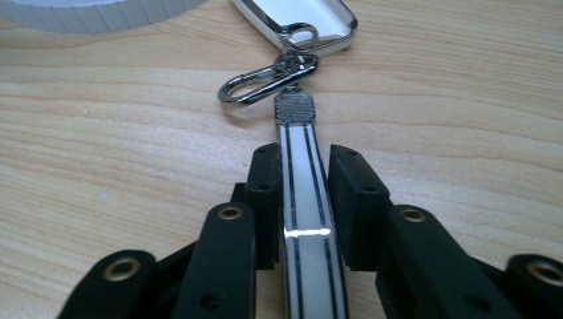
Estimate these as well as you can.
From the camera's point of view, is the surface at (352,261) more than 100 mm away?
nope
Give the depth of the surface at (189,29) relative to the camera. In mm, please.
148 mm
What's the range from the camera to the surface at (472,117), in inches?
5.1 in
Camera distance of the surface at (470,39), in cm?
15.0 cm
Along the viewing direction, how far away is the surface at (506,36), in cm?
15.2 cm
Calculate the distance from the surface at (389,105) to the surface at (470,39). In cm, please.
6.6 cm
